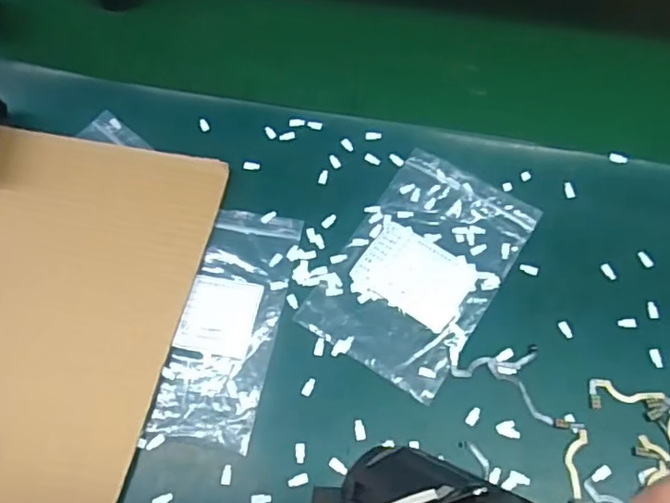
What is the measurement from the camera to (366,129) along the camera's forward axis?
436mm

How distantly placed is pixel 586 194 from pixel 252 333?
0.798 feet

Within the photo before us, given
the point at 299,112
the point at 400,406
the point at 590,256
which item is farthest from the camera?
the point at 299,112

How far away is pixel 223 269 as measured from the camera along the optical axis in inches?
15.63

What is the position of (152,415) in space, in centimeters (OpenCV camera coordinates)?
(-10.9, 9.8, 35.8)

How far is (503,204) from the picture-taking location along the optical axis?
1.334 feet

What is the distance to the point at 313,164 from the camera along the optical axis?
433 mm

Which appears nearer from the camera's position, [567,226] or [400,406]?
[400,406]

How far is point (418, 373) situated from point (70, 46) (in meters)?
0.52

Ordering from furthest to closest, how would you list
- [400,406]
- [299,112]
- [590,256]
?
[299,112] → [590,256] → [400,406]

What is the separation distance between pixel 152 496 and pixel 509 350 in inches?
8.85

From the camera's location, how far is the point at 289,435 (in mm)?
351

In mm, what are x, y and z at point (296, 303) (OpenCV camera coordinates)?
(-25, 34, 385)

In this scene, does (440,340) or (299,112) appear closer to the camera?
(440,340)

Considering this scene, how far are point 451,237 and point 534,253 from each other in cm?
5.5

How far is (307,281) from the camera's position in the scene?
39.2 centimetres

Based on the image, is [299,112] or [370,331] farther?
[299,112]

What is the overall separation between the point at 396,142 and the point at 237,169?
0.381 feet

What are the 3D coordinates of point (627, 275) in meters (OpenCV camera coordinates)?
(0.188, 0.015, 0.387)

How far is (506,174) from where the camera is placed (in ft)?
1.38

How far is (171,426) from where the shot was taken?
354 mm

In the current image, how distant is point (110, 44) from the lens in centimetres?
67.6

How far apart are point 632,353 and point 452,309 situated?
111 millimetres
